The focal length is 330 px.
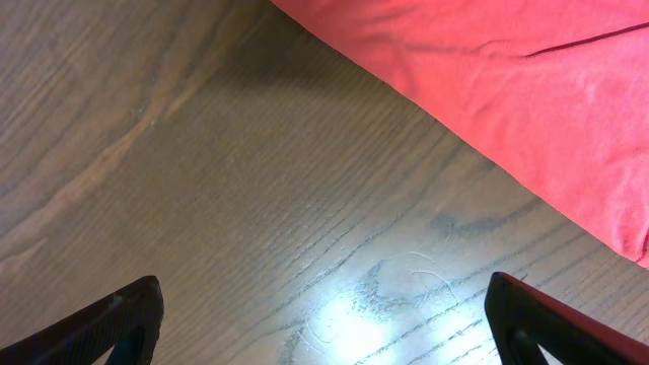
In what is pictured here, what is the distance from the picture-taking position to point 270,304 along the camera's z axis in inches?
9.64

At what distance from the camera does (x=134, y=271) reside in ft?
0.830

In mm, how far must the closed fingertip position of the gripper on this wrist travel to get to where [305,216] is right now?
141

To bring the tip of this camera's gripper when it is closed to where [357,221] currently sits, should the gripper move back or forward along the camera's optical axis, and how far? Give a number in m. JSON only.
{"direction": "forward", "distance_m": 0.138}

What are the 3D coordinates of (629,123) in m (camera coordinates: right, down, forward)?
(0.196, -0.037, 0.208)

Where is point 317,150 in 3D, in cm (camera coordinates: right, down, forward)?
(-0.3, -2.1, 23.0)

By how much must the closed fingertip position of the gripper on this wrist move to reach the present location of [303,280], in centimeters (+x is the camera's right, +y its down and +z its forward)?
(-1.3, 3.8, 14.6)

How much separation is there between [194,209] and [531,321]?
0.726ft

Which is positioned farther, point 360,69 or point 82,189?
point 82,189

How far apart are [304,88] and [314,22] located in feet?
0.143

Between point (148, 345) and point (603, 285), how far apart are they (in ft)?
0.897

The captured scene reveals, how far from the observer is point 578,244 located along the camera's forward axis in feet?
0.720

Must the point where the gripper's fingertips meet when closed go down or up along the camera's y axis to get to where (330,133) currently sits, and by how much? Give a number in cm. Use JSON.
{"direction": "up", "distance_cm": 6.8}

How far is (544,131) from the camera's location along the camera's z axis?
21.3cm

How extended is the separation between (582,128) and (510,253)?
9.4 centimetres

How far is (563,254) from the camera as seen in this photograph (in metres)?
0.221

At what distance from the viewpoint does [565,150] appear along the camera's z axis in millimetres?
213

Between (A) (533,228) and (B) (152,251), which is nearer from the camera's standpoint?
(A) (533,228)

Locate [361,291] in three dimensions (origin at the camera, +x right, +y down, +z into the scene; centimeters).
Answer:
(2.9, 8.0, 23.7)

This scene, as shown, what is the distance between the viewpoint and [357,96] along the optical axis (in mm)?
224

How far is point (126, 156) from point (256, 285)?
0.136 metres

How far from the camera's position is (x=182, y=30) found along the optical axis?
0.231 meters

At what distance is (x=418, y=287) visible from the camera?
23.3 centimetres
